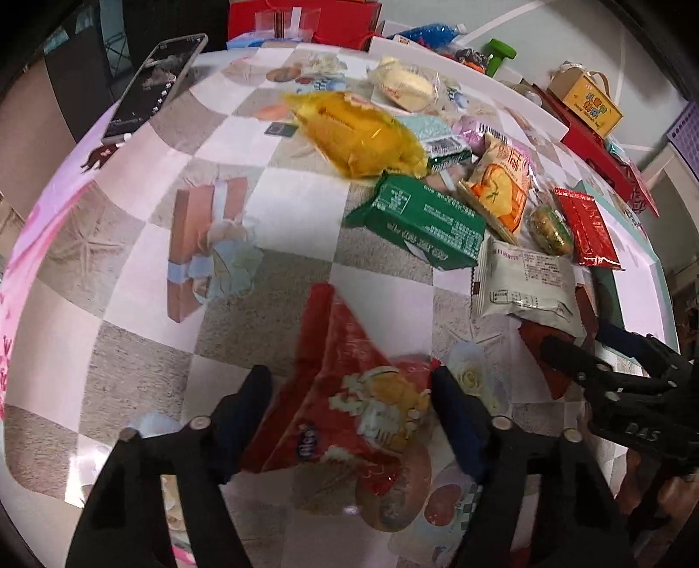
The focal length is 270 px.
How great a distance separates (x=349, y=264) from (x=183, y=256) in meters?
0.099

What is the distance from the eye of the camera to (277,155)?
17.3 cm

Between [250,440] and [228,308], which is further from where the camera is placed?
[228,308]

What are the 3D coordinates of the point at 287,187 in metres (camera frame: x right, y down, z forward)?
(-0.040, -0.075, 0.163)

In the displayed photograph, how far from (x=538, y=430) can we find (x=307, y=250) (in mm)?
191

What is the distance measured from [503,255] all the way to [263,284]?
14.9cm

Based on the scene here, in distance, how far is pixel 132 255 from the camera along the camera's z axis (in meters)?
0.120

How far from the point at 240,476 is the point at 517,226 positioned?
236 millimetres

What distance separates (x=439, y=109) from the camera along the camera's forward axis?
247 mm

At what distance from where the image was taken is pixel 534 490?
0.116 metres

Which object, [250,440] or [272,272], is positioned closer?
[250,440]

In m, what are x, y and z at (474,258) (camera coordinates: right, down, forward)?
(0.070, -0.024, 0.137)

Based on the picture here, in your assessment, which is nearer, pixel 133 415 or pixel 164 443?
pixel 164 443

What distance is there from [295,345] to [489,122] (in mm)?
365

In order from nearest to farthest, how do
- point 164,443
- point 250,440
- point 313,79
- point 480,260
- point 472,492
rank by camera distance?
point 164,443 < point 250,440 < point 472,492 < point 480,260 < point 313,79

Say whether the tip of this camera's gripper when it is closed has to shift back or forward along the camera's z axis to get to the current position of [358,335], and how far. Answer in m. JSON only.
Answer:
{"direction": "back", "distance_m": 0.037}

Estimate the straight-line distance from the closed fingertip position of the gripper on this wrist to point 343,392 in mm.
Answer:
43

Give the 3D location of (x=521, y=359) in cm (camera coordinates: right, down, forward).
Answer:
(11.5, 3.9, 14.9)

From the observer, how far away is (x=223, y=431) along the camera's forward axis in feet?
0.232

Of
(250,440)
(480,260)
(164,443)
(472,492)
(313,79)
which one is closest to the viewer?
(164,443)

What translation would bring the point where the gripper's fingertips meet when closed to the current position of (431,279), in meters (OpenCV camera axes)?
(0.051, -0.048, 0.027)

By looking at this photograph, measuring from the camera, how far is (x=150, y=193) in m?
0.133

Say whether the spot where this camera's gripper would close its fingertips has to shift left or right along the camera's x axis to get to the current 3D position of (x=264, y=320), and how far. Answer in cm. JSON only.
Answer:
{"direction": "left", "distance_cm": 4.2}

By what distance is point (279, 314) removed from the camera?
13.4 centimetres

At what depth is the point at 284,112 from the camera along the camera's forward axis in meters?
0.194

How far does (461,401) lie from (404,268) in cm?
9.0

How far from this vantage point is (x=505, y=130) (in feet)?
0.876
